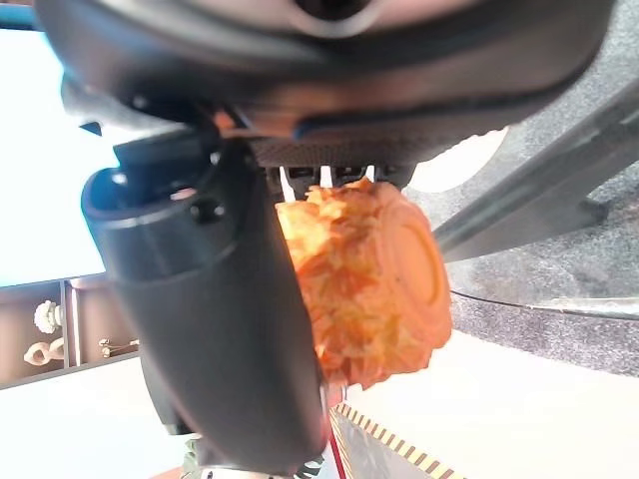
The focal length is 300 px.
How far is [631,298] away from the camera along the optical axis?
0.751ft

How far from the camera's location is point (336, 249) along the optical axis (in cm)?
10.3

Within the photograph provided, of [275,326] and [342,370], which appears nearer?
[275,326]

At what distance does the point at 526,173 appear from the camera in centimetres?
20.6

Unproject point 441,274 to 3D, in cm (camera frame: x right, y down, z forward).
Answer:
(4.9, 1.0, 12.0)

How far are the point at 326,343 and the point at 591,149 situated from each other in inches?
7.85

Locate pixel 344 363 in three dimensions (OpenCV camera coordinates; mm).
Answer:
(9, 37, 98)

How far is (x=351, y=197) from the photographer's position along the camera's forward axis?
0.114 meters

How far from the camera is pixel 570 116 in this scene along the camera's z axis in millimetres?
235

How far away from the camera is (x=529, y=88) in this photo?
1.96 inches

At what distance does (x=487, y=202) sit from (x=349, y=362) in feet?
0.640

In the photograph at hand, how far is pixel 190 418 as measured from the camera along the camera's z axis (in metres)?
0.080

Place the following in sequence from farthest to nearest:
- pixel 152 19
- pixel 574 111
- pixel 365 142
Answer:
pixel 574 111 → pixel 365 142 → pixel 152 19

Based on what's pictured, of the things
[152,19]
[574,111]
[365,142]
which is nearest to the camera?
[152,19]

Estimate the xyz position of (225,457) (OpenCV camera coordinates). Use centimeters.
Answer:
(-2.9, 6.4, 9.3)

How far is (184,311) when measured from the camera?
0.184ft

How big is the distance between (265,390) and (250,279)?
0.034 meters

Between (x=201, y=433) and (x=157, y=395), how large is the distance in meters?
0.123

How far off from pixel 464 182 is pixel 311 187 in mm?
249

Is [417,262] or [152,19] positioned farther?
[417,262]

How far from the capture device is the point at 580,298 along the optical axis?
0.857 ft

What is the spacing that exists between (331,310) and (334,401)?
32mm
